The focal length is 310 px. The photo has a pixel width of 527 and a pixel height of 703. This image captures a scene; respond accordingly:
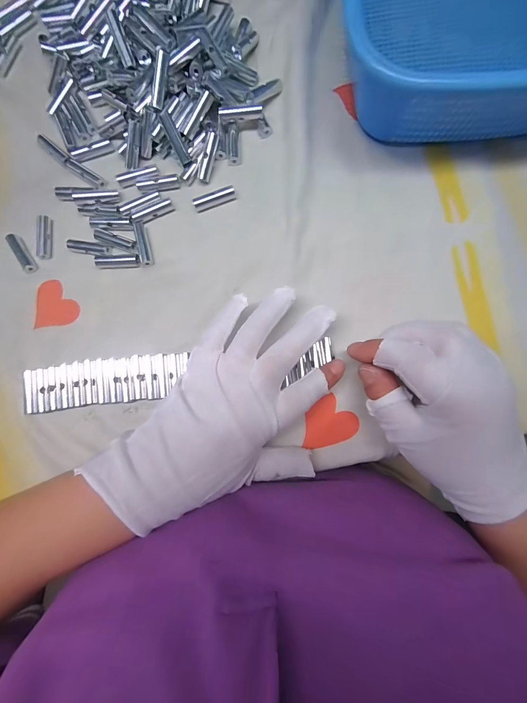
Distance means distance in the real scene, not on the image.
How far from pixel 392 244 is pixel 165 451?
22.0 centimetres

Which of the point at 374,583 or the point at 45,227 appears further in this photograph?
the point at 45,227

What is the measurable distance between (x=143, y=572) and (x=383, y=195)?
304mm

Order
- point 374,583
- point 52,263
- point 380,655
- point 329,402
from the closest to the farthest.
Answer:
point 380,655 < point 374,583 < point 329,402 < point 52,263

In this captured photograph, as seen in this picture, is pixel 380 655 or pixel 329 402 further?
pixel 329 402

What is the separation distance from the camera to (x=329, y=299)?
0.24 metres

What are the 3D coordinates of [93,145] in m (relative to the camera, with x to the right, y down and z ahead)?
(-0.143, -0.173, 0.260)

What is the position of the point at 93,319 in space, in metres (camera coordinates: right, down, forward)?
(-0.140, -0.026, 0.254)

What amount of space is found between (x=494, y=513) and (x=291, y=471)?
0.13 meters

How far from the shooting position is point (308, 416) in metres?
0.24

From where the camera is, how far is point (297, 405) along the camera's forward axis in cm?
20.5

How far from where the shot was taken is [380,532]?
0.644ft

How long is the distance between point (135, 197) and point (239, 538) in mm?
269

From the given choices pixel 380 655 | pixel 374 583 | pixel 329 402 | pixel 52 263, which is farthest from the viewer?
pixel 52 263

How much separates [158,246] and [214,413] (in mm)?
152

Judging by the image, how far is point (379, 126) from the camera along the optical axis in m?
0.24

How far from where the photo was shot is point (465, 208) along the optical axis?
23.8cm

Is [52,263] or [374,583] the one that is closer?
[374,583]

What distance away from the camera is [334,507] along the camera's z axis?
21.1 cm

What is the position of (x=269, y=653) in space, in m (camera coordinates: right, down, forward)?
(0.003, 0.140, 0.143)

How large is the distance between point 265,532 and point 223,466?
0.167ft

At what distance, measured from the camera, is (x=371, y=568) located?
0.18 m

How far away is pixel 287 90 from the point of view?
0.834 feet
